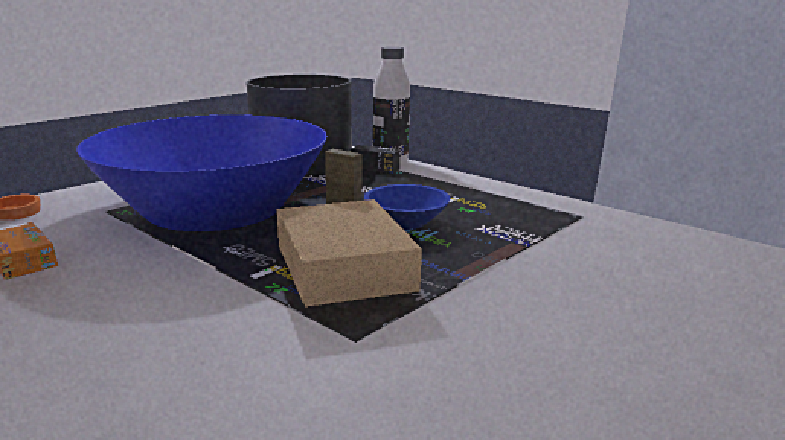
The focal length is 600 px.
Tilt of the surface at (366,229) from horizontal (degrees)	0 deg
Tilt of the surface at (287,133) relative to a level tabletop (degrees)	59 deg
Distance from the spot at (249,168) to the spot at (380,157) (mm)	283 millimeters
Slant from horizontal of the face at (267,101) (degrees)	90 deg
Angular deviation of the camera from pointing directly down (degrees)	70 deg
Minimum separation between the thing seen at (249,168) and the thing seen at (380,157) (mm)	103 millimeters
